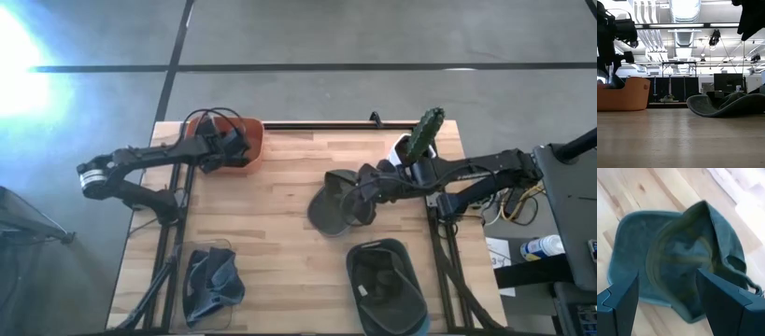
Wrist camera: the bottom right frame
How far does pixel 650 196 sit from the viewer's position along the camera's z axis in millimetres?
333

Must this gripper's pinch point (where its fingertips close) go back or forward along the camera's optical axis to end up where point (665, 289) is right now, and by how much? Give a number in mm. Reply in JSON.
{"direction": "forward", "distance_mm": 162}

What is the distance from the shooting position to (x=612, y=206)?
318 millimetres

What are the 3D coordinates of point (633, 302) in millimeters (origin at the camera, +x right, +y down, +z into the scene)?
(-26, 28, 80)

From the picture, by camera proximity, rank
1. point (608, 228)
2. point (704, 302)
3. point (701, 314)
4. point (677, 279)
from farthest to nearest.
point (608, 228), point (677, 279), point (701, 314), point (704, 302)

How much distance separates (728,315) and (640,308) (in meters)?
0.24

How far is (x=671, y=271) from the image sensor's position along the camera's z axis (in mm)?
277

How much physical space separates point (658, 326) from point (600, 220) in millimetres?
249

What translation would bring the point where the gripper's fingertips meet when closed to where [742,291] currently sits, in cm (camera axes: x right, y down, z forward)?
(3.6, 0.0, -3.2)

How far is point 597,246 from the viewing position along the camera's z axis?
11.65 inches

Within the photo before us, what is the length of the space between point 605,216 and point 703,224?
20.7 cm

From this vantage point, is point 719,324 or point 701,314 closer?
point 719,324

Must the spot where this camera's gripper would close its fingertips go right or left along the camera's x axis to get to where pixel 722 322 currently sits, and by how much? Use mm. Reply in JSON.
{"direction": "right", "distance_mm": 28}

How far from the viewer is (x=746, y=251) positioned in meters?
0.33

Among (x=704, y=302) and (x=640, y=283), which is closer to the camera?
(x=704, y=302)

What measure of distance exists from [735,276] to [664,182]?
0.25m

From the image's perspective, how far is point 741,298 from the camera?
0.07 m

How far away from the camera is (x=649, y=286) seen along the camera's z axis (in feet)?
0.86

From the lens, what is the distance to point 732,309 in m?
0.07

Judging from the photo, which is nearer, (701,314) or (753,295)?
(753,295)

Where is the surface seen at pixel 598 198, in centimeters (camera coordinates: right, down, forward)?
(-18.7, -12.3, 31.9)

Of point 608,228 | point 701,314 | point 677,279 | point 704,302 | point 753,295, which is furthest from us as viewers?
point 608,228

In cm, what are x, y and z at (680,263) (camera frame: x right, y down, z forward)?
(-0.1, 2.0, 26.6)

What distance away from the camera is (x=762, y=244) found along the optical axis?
33.6 centimetres

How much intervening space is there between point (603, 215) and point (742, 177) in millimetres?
323

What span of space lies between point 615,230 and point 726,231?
0.721 ft

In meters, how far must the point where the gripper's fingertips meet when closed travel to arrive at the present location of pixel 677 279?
0.17
